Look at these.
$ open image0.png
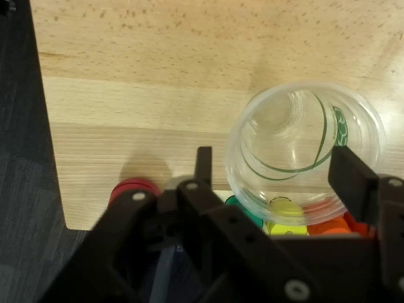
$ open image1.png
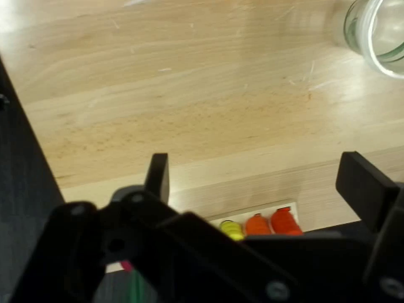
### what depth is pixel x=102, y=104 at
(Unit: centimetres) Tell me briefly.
42 cm or so.

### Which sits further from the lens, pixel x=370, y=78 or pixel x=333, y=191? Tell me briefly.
Pixel x=333, y=191, I'd say.

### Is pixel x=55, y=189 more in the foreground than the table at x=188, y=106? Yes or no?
No.

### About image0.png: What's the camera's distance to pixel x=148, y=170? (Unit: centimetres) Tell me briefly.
Looks like 31 cm.

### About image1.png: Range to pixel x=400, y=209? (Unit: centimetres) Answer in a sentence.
The depth is 10 cm.

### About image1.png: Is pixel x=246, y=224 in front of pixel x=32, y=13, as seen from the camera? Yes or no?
No.

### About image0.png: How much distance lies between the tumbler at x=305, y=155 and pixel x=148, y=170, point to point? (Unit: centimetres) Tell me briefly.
Around 16 cm, point to point.

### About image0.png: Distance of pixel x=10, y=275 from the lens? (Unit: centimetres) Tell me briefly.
Depth: 163 cm.

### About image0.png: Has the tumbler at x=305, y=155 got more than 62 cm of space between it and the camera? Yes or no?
No.

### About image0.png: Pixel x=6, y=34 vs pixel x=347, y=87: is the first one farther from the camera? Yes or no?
Yes.

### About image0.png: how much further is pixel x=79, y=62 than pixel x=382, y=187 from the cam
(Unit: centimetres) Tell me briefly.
By about 17 cm.

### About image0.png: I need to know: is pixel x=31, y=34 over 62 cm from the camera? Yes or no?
Yes.

